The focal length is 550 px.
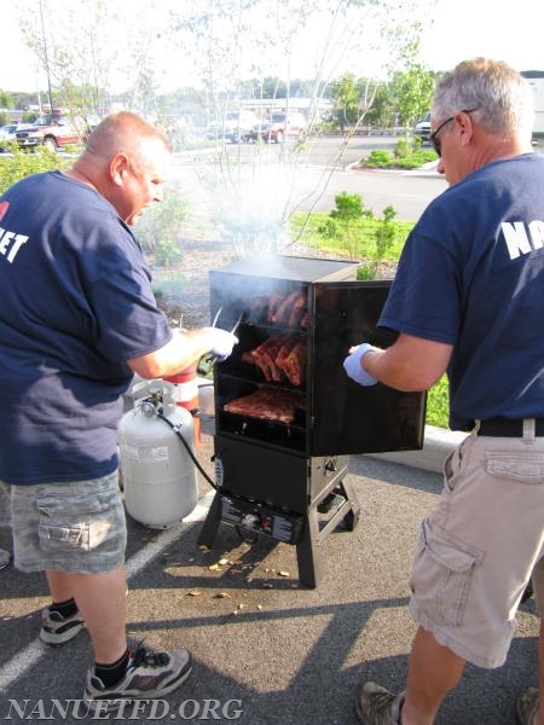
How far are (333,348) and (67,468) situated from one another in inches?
49.2

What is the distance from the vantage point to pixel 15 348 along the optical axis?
1.93 metres

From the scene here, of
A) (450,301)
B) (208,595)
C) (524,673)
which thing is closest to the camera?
(450,301)

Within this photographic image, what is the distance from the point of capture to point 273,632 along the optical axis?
267 centimetres

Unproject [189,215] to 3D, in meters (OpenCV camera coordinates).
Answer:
(-1.23, -2.19, 8.26)

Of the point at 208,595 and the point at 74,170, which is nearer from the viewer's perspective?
the point at 74,170

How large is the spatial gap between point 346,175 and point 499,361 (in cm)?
2059

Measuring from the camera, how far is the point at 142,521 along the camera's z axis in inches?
133

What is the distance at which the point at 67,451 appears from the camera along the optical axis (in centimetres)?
201

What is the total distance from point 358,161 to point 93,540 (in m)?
27.1

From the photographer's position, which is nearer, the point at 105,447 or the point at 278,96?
the point at 105,447

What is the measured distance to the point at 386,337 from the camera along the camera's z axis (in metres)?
2.57

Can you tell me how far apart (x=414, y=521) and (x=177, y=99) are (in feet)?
15.9

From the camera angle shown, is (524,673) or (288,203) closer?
(524,673)

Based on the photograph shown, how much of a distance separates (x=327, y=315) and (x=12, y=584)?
223 cm

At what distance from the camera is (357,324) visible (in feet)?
8.30

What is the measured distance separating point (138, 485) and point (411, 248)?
232 cm

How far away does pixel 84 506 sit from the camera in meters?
2.07

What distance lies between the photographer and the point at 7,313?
1907 mm

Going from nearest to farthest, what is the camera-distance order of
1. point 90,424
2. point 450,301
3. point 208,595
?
point 450,301, point 90,424, point 208,595

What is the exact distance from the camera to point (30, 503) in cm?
210

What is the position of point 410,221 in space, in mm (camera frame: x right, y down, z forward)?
(2876, -2926, 11508)

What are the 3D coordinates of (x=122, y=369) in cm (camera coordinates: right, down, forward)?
(-57, 3, 211)
